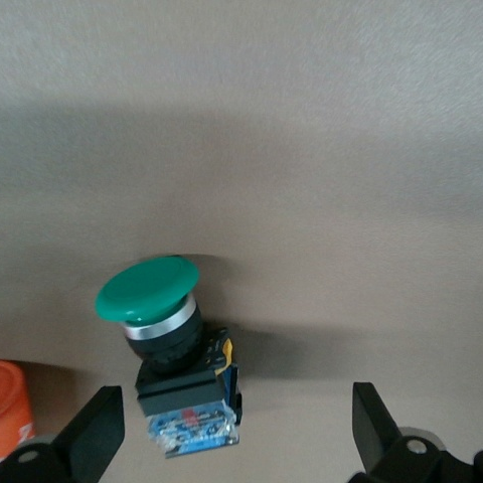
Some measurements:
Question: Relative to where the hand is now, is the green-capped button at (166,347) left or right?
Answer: My answer: left.

